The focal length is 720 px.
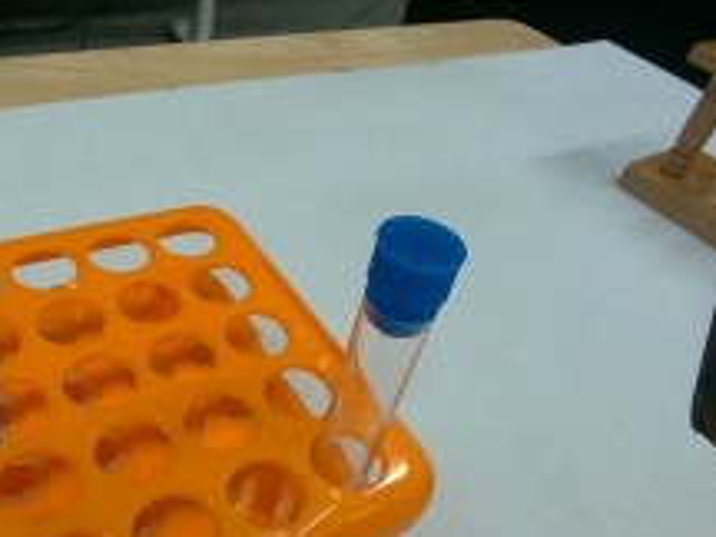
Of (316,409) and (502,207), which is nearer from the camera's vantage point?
(316,409)

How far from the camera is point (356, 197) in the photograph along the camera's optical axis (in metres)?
0.35

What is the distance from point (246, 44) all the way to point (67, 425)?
402 millimetres

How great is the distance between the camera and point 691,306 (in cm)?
35.0

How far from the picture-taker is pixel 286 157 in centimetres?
36.7

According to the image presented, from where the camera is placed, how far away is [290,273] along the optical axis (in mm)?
297

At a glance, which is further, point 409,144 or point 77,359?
point 409,144

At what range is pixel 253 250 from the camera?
0.742ft

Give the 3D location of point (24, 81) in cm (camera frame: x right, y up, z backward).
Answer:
(-19.7, 11.1, -40.2)

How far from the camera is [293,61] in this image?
0.51 m

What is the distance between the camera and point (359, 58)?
53.8 centimetres

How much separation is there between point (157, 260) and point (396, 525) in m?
0.10

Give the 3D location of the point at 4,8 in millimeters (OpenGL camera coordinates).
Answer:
(-921, 680, -1766)

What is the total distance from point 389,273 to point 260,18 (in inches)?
82.41

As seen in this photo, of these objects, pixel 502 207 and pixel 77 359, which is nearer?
pixel 77 359

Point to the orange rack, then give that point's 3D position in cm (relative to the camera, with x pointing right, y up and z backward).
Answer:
[154, 412], at (-5.0, -3.5, -17.0)

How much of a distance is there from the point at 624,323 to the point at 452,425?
0.11m

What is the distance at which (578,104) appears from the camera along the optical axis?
0.51 meters
